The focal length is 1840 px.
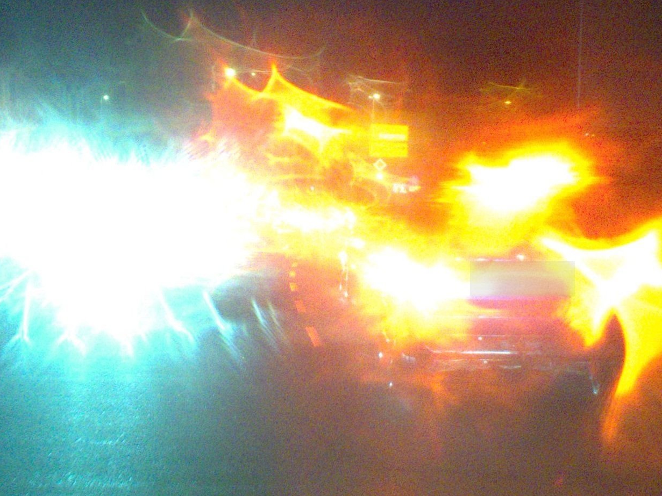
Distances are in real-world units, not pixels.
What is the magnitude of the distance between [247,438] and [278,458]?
108 cm

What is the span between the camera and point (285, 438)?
477 inches

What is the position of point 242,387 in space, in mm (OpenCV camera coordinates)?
(-730, 1141, 15156)

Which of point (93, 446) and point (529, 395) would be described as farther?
point (529, 395)

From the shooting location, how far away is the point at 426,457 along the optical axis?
12744 millimetres

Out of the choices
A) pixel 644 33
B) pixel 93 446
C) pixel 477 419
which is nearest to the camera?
pixel 93 446

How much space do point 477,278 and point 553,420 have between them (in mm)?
1103

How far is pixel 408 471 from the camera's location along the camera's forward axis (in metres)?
10.7

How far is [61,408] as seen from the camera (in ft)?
44.3

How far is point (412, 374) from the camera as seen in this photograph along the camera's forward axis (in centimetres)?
1280

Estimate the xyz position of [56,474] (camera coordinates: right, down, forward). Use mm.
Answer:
(-1515, 1244, 10156)

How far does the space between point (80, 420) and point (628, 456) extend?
3.79 meters

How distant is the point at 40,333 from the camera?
20.4 metres

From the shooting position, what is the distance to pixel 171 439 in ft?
39.0

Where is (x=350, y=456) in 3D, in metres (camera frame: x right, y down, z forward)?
(0.11, 1.24, 11.05)

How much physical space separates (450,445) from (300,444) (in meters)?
1.33

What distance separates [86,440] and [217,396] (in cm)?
320

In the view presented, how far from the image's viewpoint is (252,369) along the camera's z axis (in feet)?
55.1

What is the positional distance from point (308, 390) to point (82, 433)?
9.99ft

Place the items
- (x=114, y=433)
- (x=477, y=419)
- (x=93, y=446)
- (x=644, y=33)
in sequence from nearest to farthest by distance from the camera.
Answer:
(x=93, y=446), (x=114, y=433), (x=477, y=419), (x=644, y=33)

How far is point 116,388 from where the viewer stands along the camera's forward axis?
594 inches

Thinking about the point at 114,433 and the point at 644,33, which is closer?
the point at 114,433

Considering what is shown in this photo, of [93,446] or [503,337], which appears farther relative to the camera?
[503,337]
